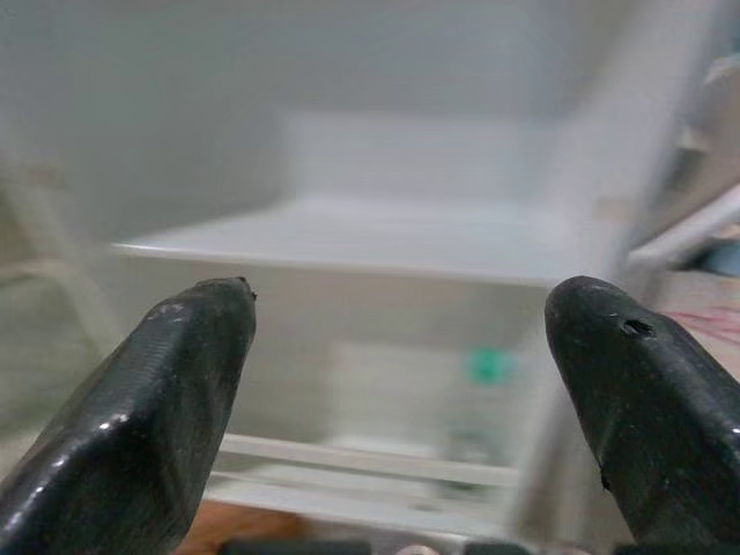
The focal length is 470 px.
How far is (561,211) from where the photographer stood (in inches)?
13.73

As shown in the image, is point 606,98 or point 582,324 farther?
point 606,98

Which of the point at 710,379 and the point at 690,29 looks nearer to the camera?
the point at 710,379

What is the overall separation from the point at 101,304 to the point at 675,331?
47.2 centimetres

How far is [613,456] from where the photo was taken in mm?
77

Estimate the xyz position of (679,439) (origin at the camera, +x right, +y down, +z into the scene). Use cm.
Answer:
(4.0, 2.1, 6.2)

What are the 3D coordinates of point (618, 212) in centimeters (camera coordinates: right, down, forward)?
(17.7, -4.7, 34.0)

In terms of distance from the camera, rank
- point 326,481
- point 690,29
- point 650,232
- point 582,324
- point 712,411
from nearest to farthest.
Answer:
point 712,411 < point 582,324 < point 690,29 < point 650,232 < point 326,481

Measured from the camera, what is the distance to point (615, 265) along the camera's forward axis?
0.321 meters

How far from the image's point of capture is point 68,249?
15.50 inches

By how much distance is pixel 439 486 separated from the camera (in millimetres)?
521

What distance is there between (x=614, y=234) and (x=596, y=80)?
0.349 feet

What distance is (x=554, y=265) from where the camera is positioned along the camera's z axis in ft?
1.058

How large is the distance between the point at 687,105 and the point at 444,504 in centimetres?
43.9

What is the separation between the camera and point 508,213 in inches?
13.98

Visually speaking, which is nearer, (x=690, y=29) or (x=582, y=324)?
(x=582, y=324)

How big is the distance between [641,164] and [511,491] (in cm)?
34.5

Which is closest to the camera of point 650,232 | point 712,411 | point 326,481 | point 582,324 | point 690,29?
point 712,411

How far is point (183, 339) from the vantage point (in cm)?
6.9

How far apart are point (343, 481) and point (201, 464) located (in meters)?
0.505

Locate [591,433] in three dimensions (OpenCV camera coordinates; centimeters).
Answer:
(3.9, 2.8, 8.4)

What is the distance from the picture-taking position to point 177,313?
7.5cm

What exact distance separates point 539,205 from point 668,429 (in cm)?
30.9
